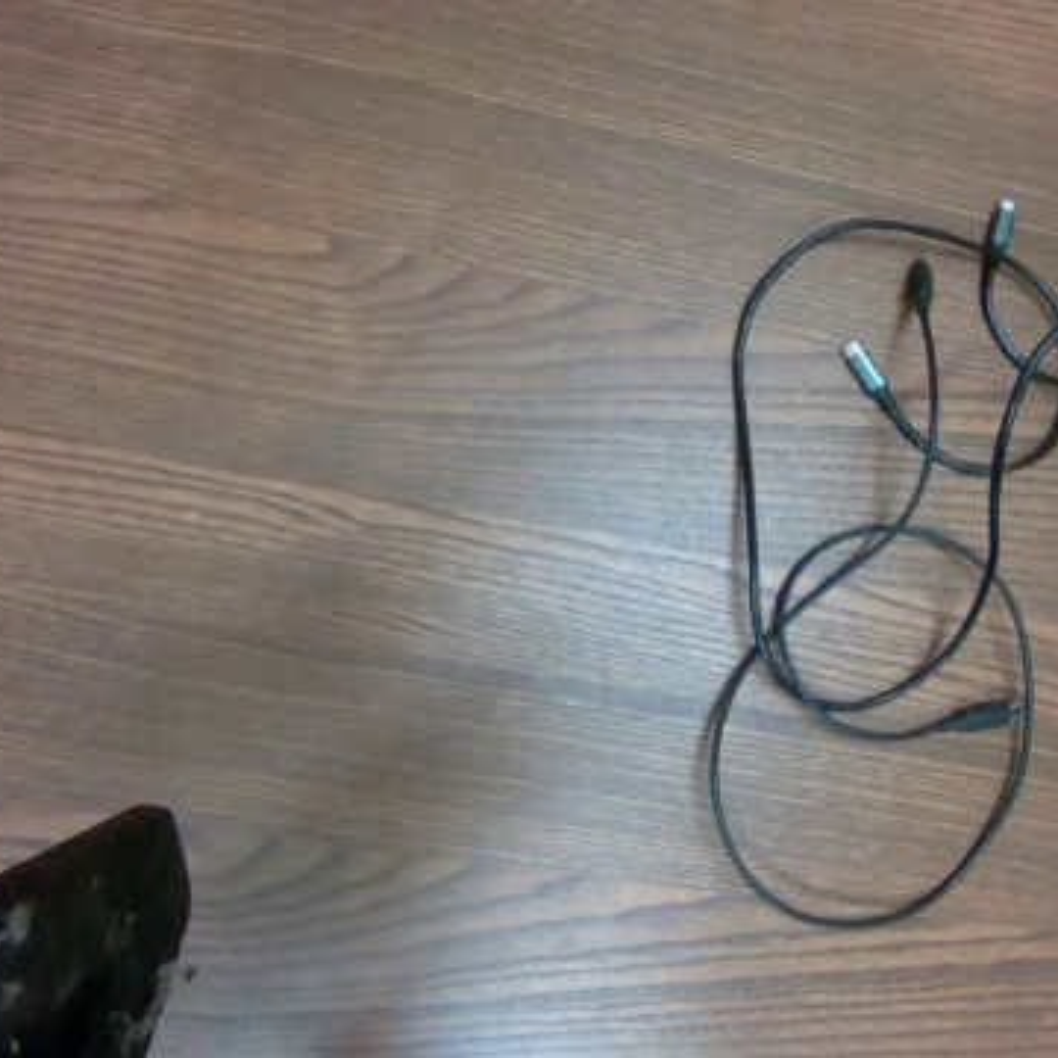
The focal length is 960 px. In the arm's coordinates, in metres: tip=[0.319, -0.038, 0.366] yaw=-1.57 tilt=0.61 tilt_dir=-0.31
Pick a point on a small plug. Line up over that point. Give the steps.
Small plug: pixel (853, 351)
Where the gripper would land: (499, 687)
Gap right in the image ≈ 0.180 m
Gap up in the image ≈ 0.179 m
Image right, in the arm's axes = (cos(yaw), sin(yaw)) = (cos(-1.57), sin(-1.57)) = (0.001, -1.000)
Image up, in the arm's axes = (-sin(yaw), cos(yaw)) = (1.000, 0.001)
Move = gap right × image right + gap up × image up = 0.180 × (0.001, -1.000) + 0.179 × (1.000, 0.001) = (0.179, -0.180) m
Target = tip + move = (0.319, -0.038) + (0.179, -0.180) = (0.498, -0.218) m
Distance to move = √(0.179² + (-0.180)²) = 0.254 m
Lined up before the move (within 0.02 m)? 0.254 ≥ 0.02, so no
